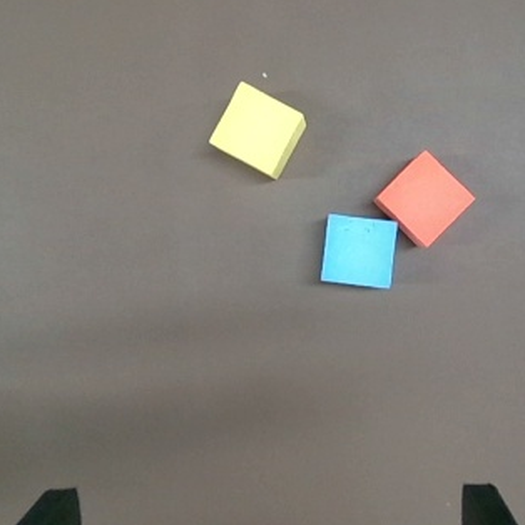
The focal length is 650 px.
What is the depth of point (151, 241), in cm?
62.8
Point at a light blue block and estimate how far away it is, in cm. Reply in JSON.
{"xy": [361, 243], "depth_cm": 56.3}
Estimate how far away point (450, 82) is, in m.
0.611
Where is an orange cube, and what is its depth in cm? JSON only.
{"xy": [423, 199], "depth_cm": 55.8}
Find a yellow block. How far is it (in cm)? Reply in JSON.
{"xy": [261, 129], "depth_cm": 55.9}
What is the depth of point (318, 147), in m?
0.618
